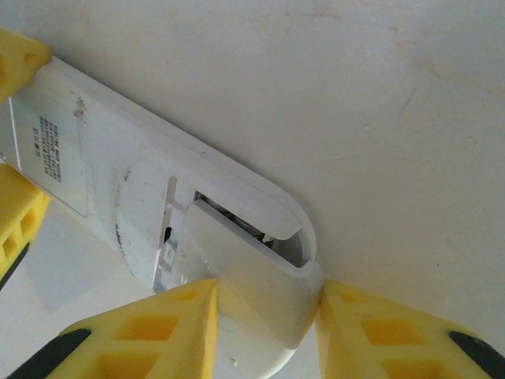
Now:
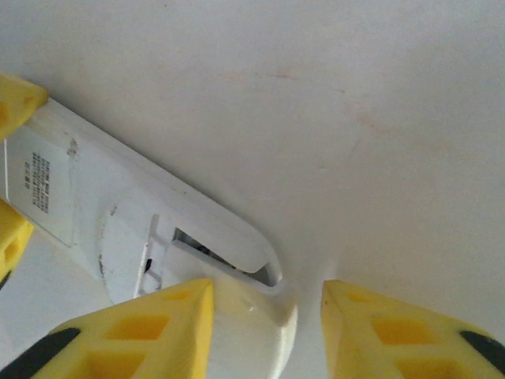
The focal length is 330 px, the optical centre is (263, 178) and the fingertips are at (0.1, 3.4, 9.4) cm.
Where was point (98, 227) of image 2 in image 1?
[112, 194]
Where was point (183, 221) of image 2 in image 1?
[203, 183]
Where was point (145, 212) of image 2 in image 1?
[161, 176]
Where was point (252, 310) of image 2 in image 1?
[273, 293]
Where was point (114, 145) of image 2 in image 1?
[123, 103]
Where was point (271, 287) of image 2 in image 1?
[298, 267]
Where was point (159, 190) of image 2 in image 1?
[176, 152]
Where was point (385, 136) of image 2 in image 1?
[447, 84]
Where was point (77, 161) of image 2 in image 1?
[85, 123]
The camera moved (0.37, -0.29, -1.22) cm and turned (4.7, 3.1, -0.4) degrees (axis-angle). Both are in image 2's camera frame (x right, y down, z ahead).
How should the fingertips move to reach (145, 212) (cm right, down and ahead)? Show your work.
Match in image 1: (161, 176)
Lens distortion: small
With the camera's turn undone = (161, 176) rotated by (-4.7, -3.1, 0.4) degrees = (141, 203)
Disparity in y = 203 - 212 = -9 px, too small to triangulate
Depth by eye ~ 10.2 cm
Right of the camera = (x - centre x) * depth / focal length = (145 - 263) * 10.2 / 330 = -3.6 cm
Down from the camera = (y - centre y) * depth / focal length = (212 - 178) * 10.2 / 330 = 1.1 cm
Offset = (right, down, depth) - fingertips = (-3.6, 1.1, 10.2) - (0.1, 3.4, 9.4) = (-3.7, -2.3, 0.8) cm
Would closing now pinch that exact spot? no
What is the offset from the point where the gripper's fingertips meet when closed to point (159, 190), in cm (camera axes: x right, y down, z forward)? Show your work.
Match in image 1: (176, 152)
Lens distortion: small, but the parallax is too slight for a reliable depth
Depth by eye ~ 10.2 cm
Right of the camera = (x - centre x) * depth / focal length = (159 - 263) * 10.2 / 330 = -3.2 cm
Down from the camera = (y - centre y) * depth / focal length = (190 - 178) * 10.2 / 330 = 0.4 cm
Offset = (right, down, depth) - fingertips = (-3.2, 0.4, 10.2) - (0.1, 3.4, 9.4) = (-3.3, -3.0, 0.8) cm
Would closing now pinch that exact spot? no
